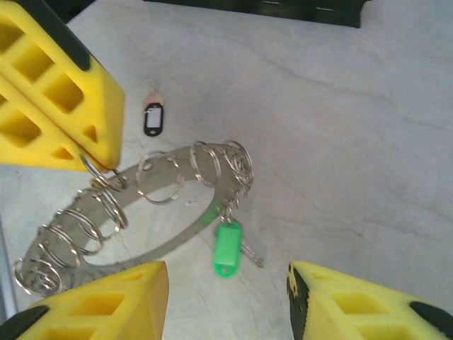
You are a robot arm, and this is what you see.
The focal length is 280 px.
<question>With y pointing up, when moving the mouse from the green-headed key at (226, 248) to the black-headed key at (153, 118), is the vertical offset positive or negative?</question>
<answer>Positive.</answer>
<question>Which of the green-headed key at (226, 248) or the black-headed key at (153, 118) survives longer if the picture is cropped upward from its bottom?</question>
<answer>The black-headed key.</answer>
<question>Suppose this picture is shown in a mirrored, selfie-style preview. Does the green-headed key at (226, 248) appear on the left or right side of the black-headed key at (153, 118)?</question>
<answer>Left.</answer>
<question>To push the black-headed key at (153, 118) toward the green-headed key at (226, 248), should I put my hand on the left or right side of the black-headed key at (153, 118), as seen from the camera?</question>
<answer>Left.</answer>
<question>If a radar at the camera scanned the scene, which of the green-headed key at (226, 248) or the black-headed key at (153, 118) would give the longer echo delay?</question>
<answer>The black-headed key.</answer>
